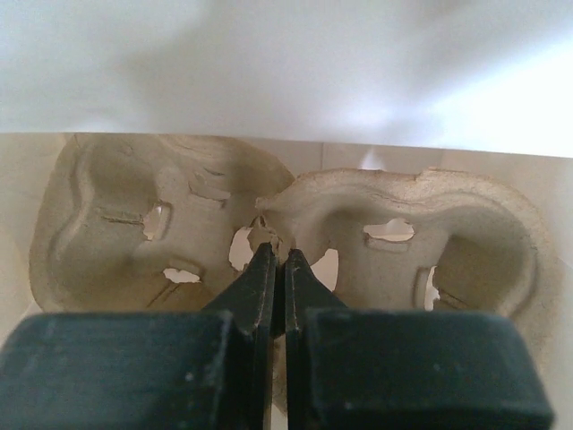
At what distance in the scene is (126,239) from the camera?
164mm

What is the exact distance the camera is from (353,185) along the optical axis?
0.446 ft

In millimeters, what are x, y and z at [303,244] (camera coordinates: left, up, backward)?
(-6, -12, -148)

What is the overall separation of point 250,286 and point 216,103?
0.105 meters

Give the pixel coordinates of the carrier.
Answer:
(403, 243)

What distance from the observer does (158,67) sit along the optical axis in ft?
0.537

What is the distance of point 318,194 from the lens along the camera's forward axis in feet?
0.450

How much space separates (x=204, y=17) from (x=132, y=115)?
0.057 meters

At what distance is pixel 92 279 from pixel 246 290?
3.78 inches

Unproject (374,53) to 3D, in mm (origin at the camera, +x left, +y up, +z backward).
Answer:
(-41, 76, -165)

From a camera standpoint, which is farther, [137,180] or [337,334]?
[137,180]

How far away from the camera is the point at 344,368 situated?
0.031 meters

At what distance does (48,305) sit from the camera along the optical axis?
0.140 metres

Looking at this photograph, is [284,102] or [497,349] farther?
[284,102]

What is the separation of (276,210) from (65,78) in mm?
119

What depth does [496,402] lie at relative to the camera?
3.0 centimetres

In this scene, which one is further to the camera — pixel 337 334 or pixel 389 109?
pixel 389 109

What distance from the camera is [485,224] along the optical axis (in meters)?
0.140
